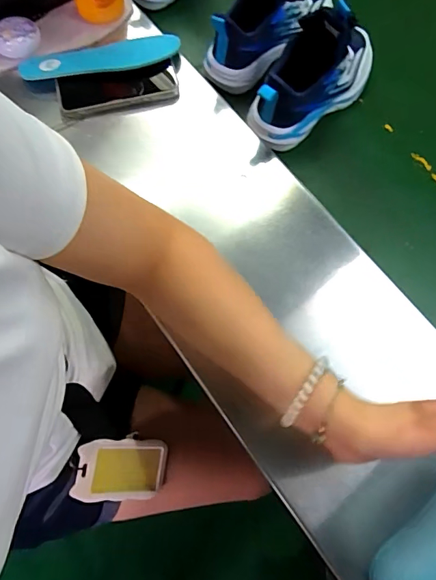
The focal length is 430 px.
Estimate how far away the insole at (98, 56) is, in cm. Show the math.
Edge pixels: (19, 75), (180, 46)
Actual size ≈ 21.2 cm
Apparent size = √((180 − 19)² + (75 − 46)²) = 164 px
Distance = focal length × actual size ÷ apparent size = 430 × 21.2 ÷ 164 = 55.6 cm
